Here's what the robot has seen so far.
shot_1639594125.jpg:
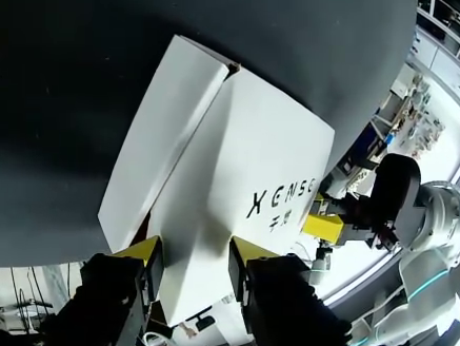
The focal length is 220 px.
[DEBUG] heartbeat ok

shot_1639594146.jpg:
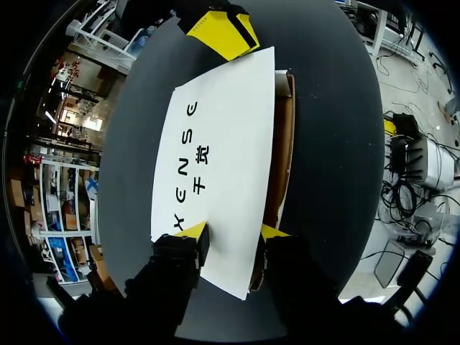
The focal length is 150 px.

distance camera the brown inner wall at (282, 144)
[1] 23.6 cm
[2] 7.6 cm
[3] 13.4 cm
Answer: [3] 13.4 cm
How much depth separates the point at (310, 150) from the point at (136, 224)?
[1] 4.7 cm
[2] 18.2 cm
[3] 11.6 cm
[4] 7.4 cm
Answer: [3] 11.6 cm
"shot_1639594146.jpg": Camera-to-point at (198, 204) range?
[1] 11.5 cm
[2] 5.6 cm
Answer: [1] 11.5 cm
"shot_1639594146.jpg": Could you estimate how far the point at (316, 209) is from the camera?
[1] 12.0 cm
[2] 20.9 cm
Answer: [1] 12.0 cm
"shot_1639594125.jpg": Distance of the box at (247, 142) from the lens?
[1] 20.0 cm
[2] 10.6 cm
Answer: [2] 10.6 cm
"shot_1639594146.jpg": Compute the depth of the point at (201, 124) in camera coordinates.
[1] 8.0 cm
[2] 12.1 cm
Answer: [2] 12.1 cm
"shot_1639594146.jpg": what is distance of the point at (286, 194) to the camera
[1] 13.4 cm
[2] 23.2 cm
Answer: [1] 13.4 cm
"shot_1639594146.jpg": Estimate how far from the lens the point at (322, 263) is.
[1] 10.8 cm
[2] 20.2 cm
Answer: [1] 10.8 cm
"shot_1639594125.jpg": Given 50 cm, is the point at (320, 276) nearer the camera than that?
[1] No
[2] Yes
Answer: [1] No
